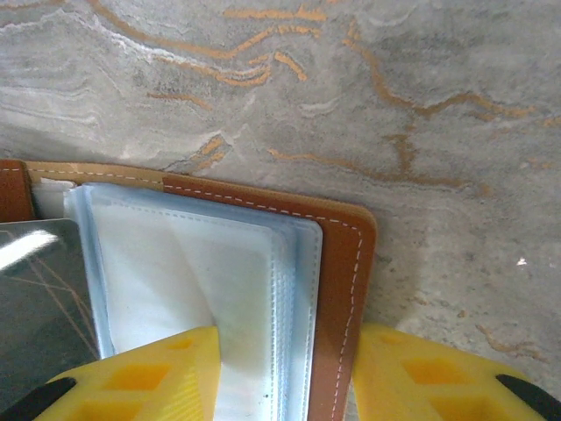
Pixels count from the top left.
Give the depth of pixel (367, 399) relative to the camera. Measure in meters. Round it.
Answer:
0.08
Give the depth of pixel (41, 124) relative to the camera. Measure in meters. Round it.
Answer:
0.10
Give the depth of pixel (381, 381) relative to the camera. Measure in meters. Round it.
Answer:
0.07
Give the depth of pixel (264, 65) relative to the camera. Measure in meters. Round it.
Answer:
0.08
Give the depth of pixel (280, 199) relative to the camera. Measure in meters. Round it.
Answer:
0.08
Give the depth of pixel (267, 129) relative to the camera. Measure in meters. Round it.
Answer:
0.08
